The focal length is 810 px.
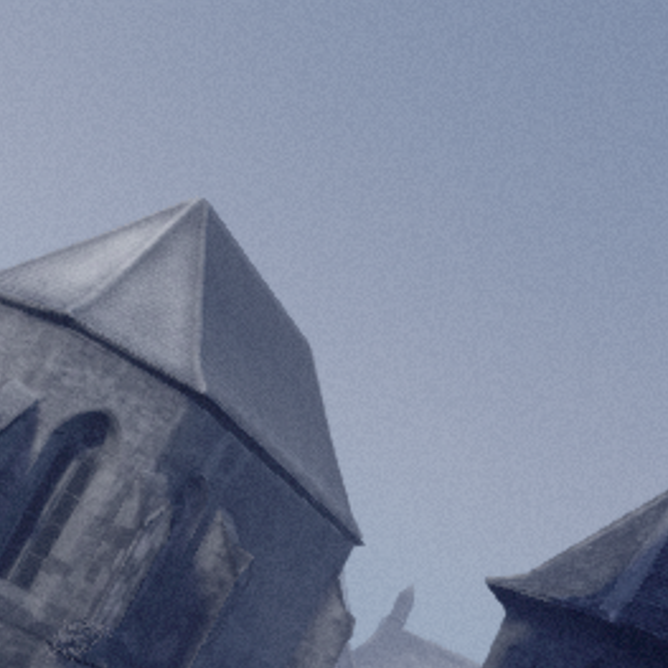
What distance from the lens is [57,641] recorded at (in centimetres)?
1369

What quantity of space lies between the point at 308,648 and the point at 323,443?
241 inches

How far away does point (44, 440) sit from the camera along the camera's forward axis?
1506cm

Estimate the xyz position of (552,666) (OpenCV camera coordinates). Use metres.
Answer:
(4.31, 6.58, 14.81)

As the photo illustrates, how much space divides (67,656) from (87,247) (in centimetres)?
871

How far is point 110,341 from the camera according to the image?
15.7m

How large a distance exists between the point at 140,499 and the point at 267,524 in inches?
209

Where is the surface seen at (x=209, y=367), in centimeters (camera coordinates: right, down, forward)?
(-255, 86, 1734)

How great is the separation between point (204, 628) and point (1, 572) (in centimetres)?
423

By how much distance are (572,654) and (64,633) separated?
30.8ft

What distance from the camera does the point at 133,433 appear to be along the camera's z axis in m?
15.7

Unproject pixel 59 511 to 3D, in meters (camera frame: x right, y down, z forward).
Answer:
(-5.18, 3.49, 15.42)

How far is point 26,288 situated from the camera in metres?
16.6

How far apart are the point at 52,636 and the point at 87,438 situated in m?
3.78

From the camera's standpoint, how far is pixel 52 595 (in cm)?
1464

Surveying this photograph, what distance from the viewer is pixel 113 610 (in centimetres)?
1409

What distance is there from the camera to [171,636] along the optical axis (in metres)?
16.7

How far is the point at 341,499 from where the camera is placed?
23833mm
